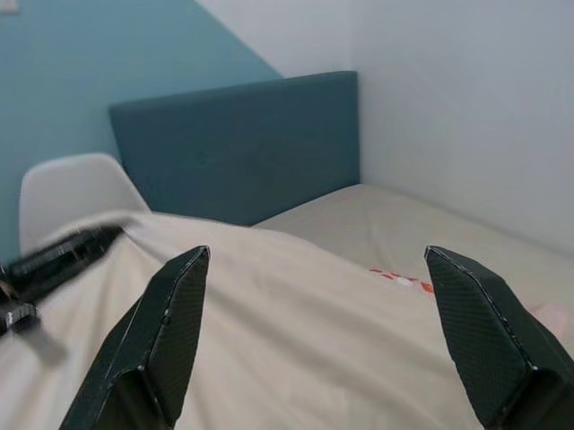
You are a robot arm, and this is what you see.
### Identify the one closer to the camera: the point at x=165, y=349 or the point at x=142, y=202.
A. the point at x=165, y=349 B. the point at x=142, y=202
A

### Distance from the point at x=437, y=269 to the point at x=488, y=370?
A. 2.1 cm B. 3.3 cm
B

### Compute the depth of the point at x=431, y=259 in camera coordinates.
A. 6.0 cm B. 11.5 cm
B

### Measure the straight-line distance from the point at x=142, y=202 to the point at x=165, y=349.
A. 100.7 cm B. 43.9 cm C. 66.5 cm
A

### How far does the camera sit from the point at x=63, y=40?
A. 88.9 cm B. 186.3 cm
A

